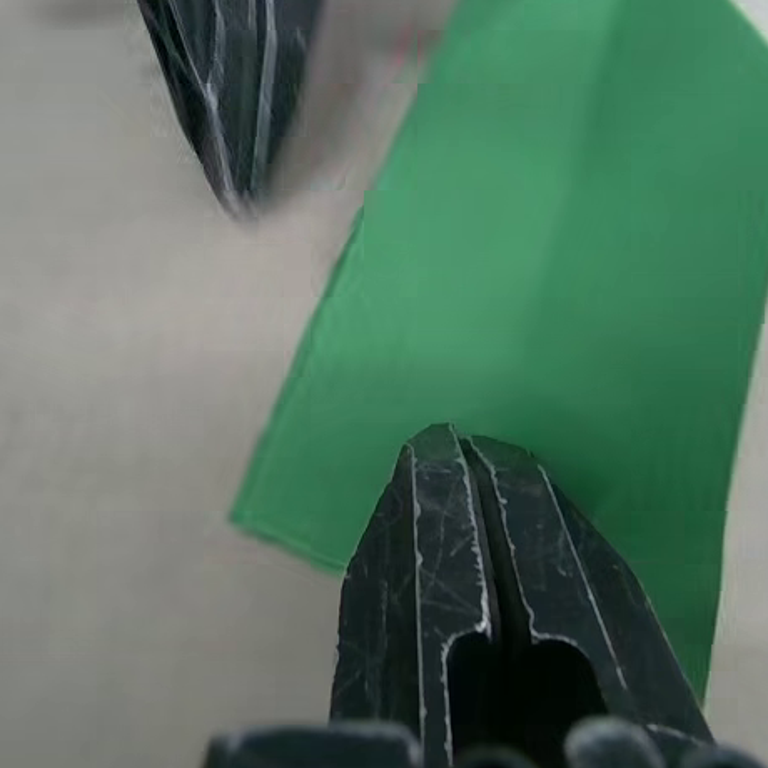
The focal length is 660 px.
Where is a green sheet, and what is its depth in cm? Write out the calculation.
Position in the image: (553, 276)
Edge pixels: (360, 218), (754, 352)
Apparent span = sqrt((754 - 360)^2 + (352 - 218)^2) = 416 px
Real span: about 7.1 cm
Distance from the camera = focal length * real span / apparent span = 660 * 7.1 / 416 = 11.3 cm
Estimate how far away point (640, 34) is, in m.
0.13
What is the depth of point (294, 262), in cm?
11.2
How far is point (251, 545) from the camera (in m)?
0.09
